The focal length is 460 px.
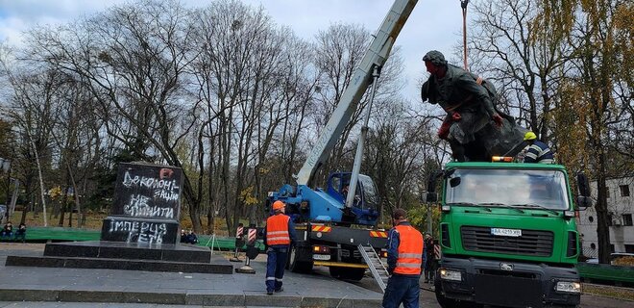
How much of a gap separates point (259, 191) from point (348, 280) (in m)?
23.1

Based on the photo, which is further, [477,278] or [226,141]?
[226,141]

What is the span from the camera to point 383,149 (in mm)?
38875

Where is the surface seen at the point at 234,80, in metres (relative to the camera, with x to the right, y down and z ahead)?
(-5.48, -4.90, 30.66)

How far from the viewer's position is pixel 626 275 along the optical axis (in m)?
19.4

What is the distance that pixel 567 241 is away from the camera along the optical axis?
777 cm

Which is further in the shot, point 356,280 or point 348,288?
point 356,280

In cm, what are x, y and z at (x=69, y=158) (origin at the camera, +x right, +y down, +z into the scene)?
(-1885, 33, 3503)

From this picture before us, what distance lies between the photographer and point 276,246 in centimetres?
845

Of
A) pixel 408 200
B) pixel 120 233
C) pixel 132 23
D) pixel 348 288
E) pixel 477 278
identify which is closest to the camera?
pixel 477 278

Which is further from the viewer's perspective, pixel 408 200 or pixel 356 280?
pixel 408 200

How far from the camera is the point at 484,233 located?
8.05 m

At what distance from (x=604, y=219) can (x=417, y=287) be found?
64.5 feet

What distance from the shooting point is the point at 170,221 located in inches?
510

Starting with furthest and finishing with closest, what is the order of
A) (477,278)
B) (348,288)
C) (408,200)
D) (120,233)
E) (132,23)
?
(408,200), (132,23), (120,233), (348,288), (477,278)

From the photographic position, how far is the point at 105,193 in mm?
35469

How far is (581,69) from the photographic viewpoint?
15.1 metres

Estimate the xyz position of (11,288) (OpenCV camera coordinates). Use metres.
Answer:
(-4.72, 2.07, 7.09)

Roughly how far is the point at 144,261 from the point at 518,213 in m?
7.96

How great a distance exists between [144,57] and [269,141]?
10042 mm

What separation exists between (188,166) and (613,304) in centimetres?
4340

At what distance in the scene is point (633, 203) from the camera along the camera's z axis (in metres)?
47.7

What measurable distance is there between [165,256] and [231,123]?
2148 cm
